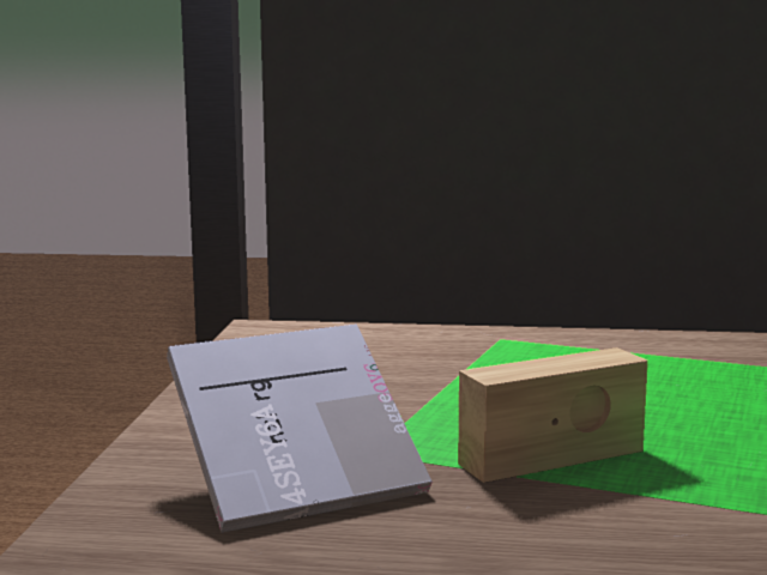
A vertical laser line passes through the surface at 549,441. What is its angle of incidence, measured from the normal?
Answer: ~90 deg
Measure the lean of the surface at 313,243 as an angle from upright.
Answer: ~0 deg
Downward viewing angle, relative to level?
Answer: ~13 deg
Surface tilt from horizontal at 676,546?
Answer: ~0 deg
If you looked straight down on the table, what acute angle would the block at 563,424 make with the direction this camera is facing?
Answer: ~65 deg
